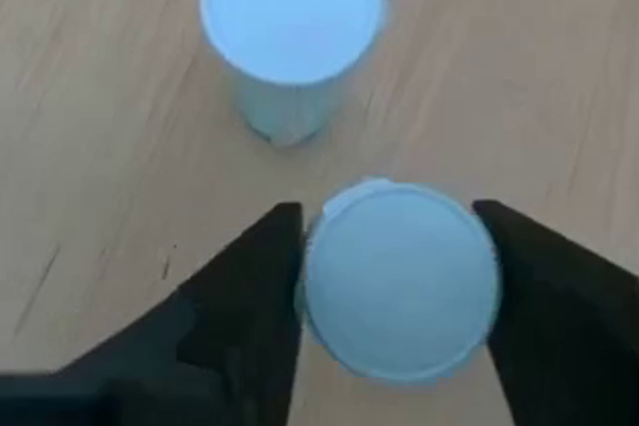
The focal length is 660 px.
Is the upright pale green bottle more than 0.04 meters in width? Reply YES or NO.
Answer: NO
Can you tell how far the upright pale green bottle is from the camera, in m? Number only.
Answer: 0.086
